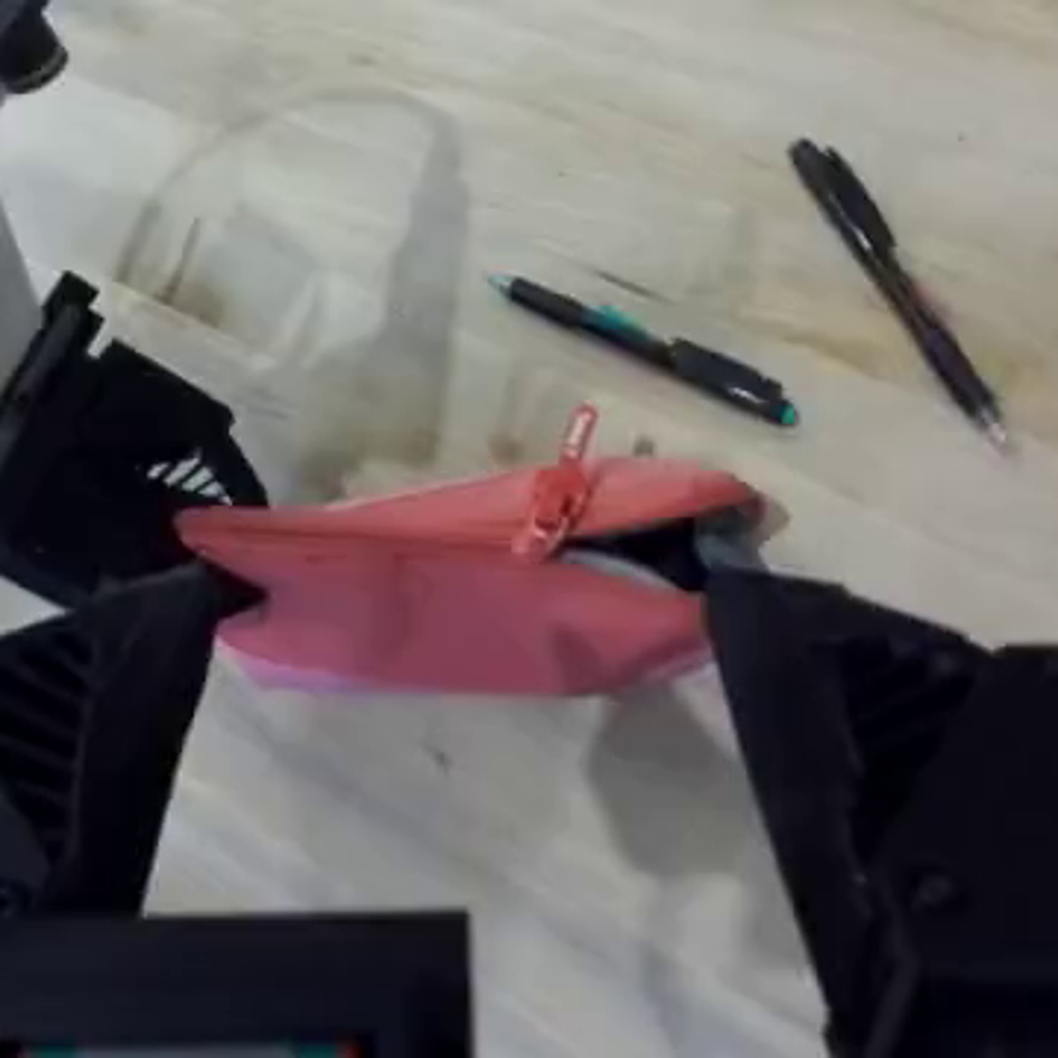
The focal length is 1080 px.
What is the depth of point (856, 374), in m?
0.41
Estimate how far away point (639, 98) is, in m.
0.46
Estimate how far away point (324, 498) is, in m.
0.48
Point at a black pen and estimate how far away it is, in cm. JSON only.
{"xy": [830, 177], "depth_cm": 41.8}
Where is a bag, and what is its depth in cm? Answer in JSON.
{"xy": [504, 586], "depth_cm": 36.1}
